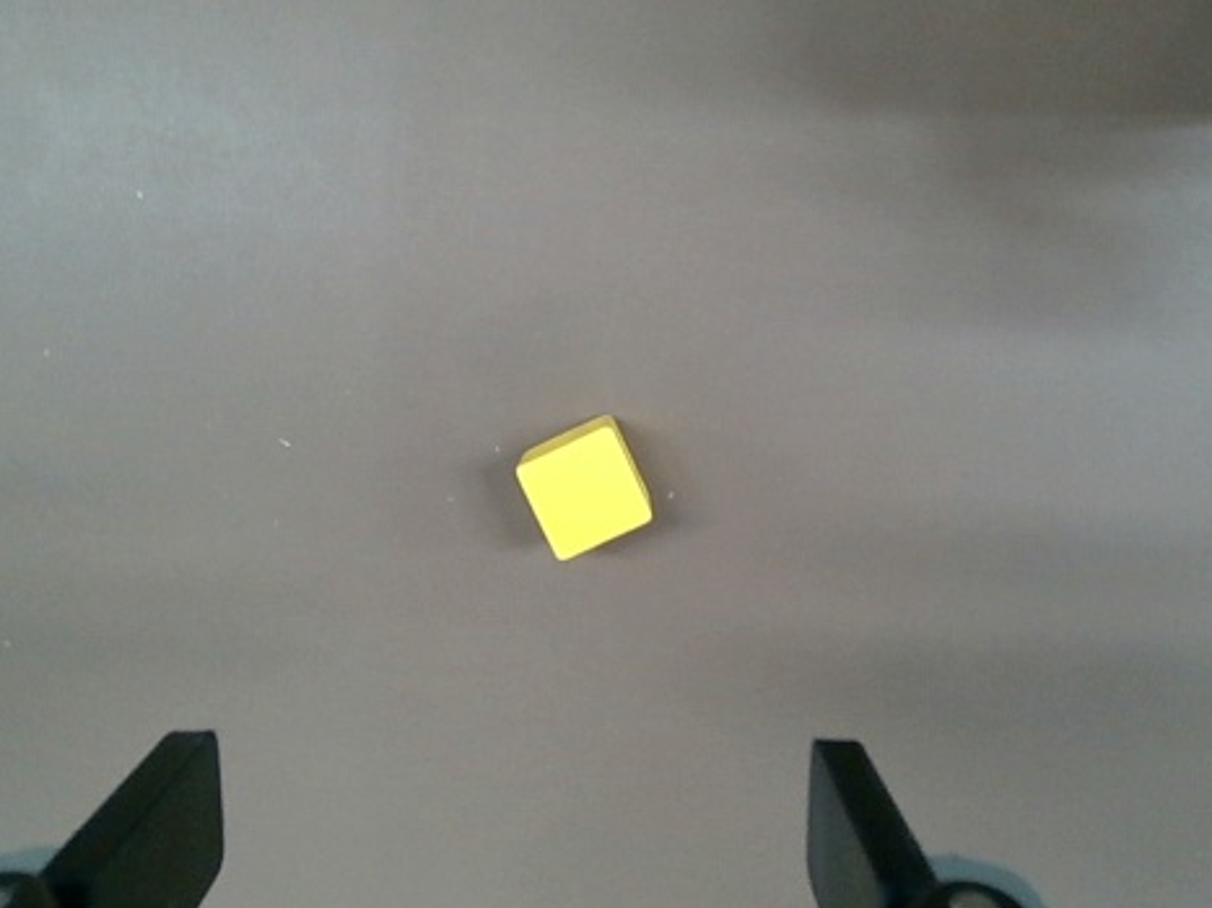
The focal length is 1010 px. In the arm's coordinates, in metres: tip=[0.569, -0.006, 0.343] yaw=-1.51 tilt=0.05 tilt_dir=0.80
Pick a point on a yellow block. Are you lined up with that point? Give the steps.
Yellow block: at (580, 478)
Going straight down, the gripper lands at: (584, 476)
Error right in the picture ≈ -0.002 m
Error up in the picture ≈ -0.001 m
Picture right, in the arm's axes = (cos(yaw), sin(yaw)) = (cos(-1.51), sin(-1.51)) = (0.061, -0.998)
Picture up, in the arm's axes = (-sin(yaw), cos(yaw)) = (0.998, 0.061)
Move = error right × picture right + error up × picture up = -0.002 × (0.061, -0.998) + (-0.001) × (0.998, 0.061) = (-0.001, 0.002) m
Goal = tip + move = (0.569, -0.006) + (-0.001, 0.002) = (0.568, -0.004) m
Length of the move = √((-0.001)² + 0.002²) = 0.002 m
Lined up (within 0.02 m)? 0.002 < 0.02, so yes
